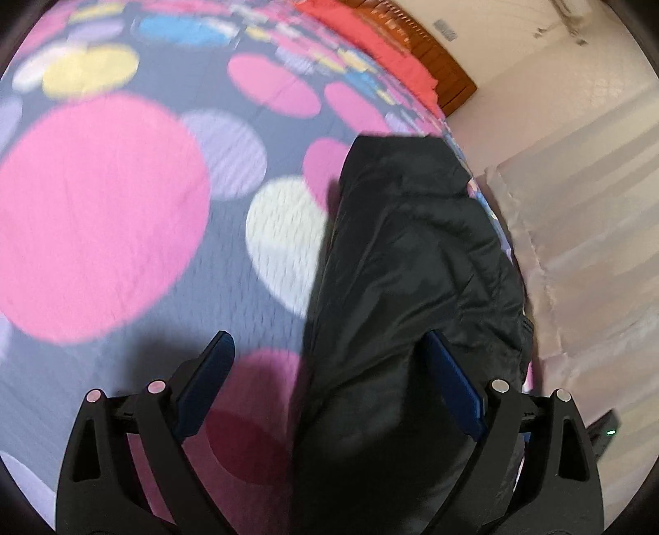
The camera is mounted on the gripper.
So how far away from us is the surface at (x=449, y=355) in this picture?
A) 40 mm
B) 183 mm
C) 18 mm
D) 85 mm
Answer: D) 85 mm
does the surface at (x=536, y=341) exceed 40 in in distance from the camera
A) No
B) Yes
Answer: A) No
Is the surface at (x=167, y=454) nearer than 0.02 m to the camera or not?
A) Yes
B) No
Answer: B) No
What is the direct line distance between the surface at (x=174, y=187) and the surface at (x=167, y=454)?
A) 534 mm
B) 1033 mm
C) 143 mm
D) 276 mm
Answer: C) 143 mm
